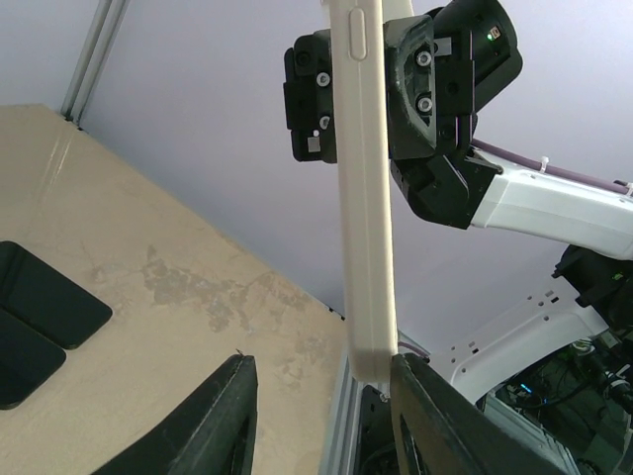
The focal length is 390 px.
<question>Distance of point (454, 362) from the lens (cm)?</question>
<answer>roughly 47.0 centimetres</answer>
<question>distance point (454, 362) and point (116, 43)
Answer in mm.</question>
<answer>roughly 782 millimetres</answer>
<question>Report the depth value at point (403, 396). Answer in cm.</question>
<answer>roughly 8.5 centimetres</answer>
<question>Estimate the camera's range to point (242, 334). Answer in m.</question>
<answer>roughly 0.562 metres</answer>
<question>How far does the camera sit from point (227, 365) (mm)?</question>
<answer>roughly 84 millimetres</answer>
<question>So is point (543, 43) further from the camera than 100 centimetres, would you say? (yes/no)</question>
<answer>no</answer>
